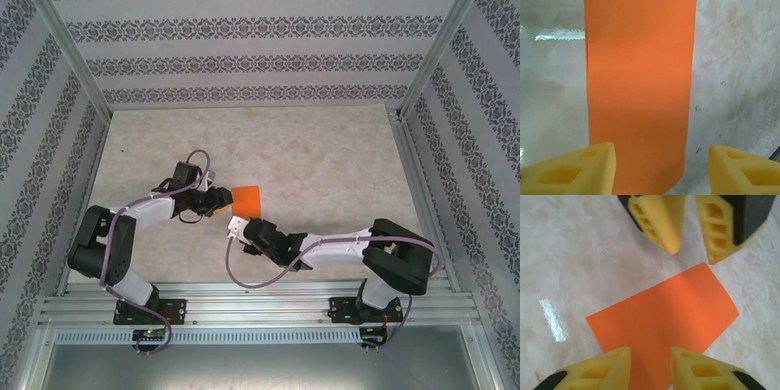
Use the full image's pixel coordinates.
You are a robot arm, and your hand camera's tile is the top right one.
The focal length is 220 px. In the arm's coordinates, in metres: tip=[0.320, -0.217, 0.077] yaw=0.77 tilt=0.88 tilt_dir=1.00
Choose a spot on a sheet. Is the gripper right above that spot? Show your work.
Sheet: pixel (638, 65)
Where the gripper would land: (583, 112)
Gap right in the image ~ 0.044 m
Gap up in the image ~ 0.020 m
Image right, in the arm's axes = (cos(yaw), sin(yaw)) = (cos(0.77), sin(0.77)) = (0.718, 0.696)
Image up, in the arm's axes = (-sin(yaw), cos(yaw)) = (-0.696, 0.718)
Move = gap right * image right + gap up * image up = 0.044 * (0.718, 0.696) + 0.020 * (-0.696, 0.718) = (0.018, 0.045) m
Target = tip + move = (0.320, -0.217) + (0.018, 0.045) = (0.338, -0.172) m
Length of the move = sqrt(0.018**2 + 0.045**2) = 0.048 m
Lined up (within 0.02 m)? 0.048 >= 0.02, so no
